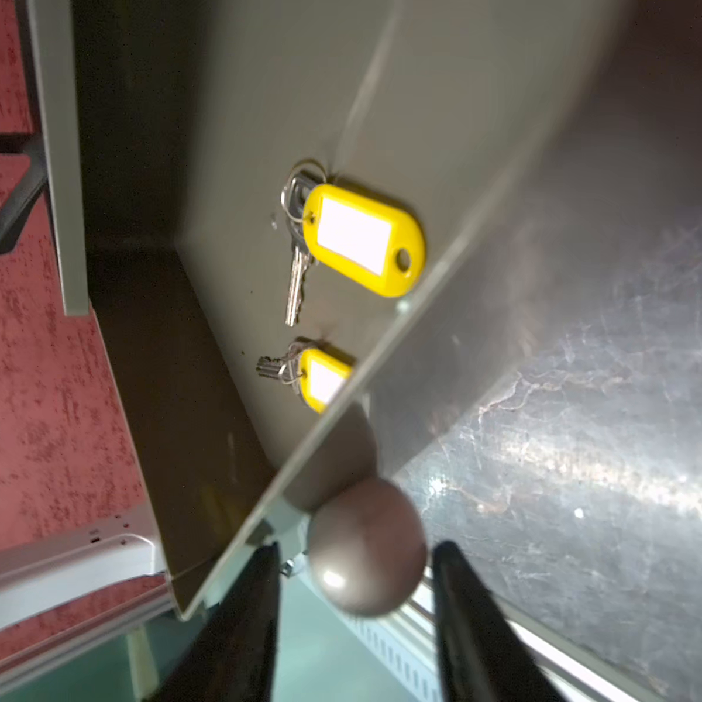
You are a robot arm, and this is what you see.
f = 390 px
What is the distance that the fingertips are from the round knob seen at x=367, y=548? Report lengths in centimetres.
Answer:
1.8cm.
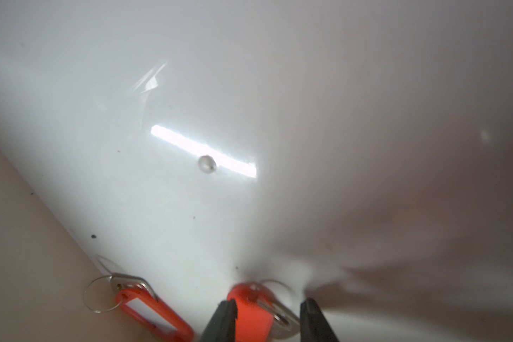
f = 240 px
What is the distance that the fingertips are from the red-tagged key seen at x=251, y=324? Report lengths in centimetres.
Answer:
1.2cm.
